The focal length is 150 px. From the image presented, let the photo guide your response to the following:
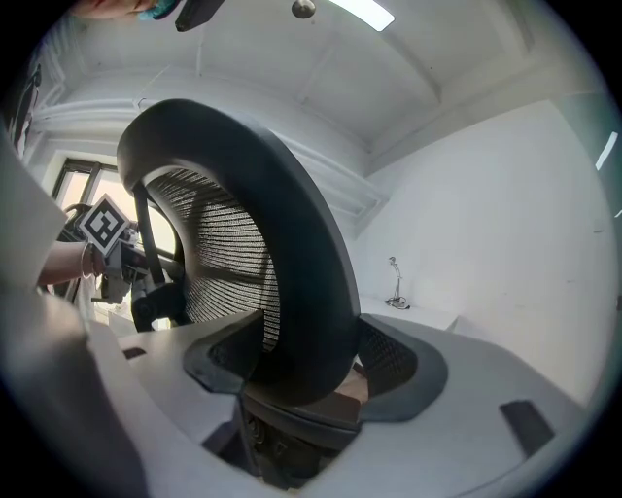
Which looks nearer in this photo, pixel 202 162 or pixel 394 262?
pixel 202 162

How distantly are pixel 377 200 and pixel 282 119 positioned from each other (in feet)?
4.95

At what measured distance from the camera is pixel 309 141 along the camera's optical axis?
1561mm

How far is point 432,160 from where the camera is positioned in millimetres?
1082

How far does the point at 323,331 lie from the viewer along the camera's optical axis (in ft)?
0.25

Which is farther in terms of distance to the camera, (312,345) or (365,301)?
(365,301)

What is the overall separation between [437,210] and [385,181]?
2.611 feet

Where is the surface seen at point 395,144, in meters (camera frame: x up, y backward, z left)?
(1.360, -1.584, -1.111)

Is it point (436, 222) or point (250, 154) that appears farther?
point (436, 222)

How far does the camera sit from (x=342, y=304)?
74 millimetres

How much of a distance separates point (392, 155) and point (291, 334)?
2220 mm

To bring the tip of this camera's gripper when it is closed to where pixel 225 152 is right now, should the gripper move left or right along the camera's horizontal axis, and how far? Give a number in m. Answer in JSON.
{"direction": "left", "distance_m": 0.036}

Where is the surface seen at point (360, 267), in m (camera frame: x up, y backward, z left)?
(-0.269, -1.713, -0.578)

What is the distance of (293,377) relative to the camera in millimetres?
80

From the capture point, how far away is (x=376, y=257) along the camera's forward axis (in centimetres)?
153.5

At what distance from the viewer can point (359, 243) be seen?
182.6 cm

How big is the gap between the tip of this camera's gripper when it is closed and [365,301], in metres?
1.42

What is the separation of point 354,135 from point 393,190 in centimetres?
116.5

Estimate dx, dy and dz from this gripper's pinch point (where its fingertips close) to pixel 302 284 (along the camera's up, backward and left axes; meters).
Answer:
(0.033, 0.031, -0.002)

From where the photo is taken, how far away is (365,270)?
162.3cm

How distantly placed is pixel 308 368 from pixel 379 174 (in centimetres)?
215.1

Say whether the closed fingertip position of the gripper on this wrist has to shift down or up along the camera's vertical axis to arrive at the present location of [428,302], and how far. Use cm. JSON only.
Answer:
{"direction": "down", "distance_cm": 40.2}

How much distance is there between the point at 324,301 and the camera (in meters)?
0.07

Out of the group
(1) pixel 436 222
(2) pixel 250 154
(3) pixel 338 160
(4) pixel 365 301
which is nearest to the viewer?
(2) pixel 250 154

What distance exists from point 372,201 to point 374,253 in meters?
0.64

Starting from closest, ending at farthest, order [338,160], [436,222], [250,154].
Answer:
[250,154], [436,222], [338,160]

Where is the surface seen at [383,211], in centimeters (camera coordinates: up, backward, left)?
(39.5, -157.6, -82.2)
